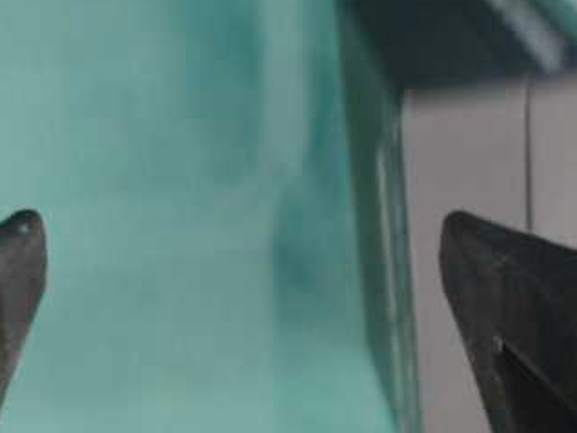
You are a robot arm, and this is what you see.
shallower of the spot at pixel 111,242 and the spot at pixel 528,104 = The spot at pixel 528,104
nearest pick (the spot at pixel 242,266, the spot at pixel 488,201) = The spot at pixel 488,201
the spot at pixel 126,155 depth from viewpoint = 363 millimetres
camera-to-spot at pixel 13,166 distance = 357 millimetres
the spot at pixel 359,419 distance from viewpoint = 435 millimetres
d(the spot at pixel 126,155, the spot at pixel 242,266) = 58 millimetres
